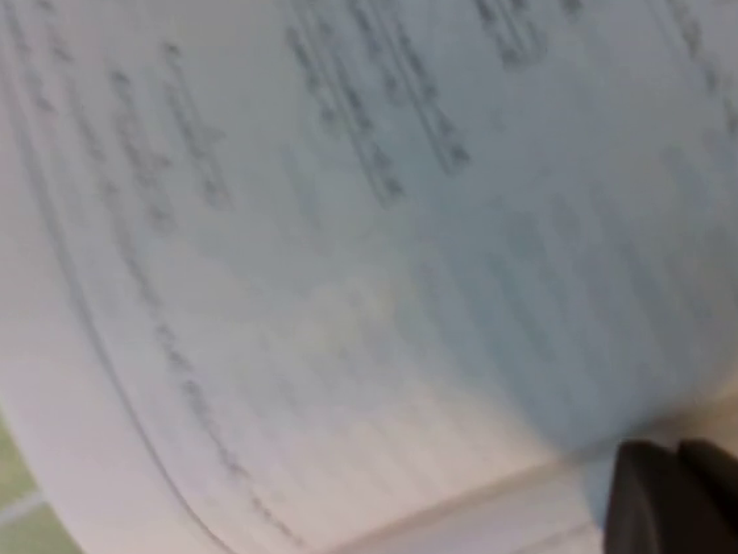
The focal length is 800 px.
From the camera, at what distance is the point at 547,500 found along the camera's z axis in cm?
12.5

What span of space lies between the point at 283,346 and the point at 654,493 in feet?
0.194

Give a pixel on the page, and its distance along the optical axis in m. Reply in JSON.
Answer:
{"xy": [369, 253], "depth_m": 0.125}

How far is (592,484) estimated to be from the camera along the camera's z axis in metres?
0.123

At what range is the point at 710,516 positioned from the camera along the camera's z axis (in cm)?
9.4

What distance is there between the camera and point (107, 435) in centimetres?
13.7

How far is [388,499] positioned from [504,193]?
0.174 ft

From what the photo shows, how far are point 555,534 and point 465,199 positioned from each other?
0.178 feet

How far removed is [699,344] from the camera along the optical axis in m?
0.117

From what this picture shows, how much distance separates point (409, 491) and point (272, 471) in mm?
23

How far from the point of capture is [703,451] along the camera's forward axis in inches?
4.49

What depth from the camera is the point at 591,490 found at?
0.123 meters

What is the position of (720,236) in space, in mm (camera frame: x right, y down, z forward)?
(49, -6, 115)

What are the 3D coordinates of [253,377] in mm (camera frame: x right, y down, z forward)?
(-19, 17, 130)

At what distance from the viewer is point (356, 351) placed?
0.127 metres
